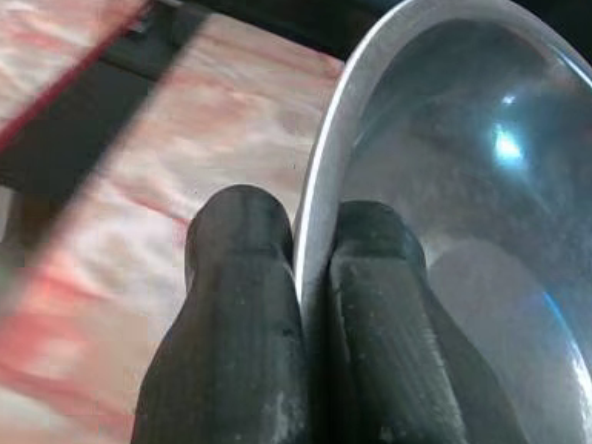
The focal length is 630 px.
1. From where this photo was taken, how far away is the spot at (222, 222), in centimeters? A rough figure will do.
Roughly 8 cm.
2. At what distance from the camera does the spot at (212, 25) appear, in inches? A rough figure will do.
It's 31 in away.
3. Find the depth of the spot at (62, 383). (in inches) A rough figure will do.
Approximately 10 in.
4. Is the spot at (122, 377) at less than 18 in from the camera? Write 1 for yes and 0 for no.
1
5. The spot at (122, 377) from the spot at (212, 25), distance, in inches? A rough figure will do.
I'd say 24 in.
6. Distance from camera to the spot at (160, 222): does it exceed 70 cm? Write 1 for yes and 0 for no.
0
